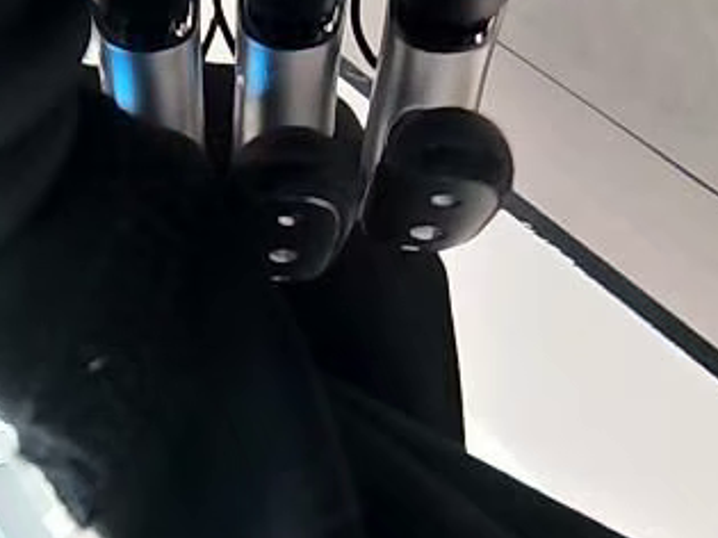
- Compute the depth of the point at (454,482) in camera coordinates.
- It's 3.5 inches away.
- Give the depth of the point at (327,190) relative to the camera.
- Looks like 4.2 inches.
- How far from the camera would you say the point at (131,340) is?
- Maybe 3.0 inches.
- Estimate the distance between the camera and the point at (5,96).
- That's 2.2 inches.
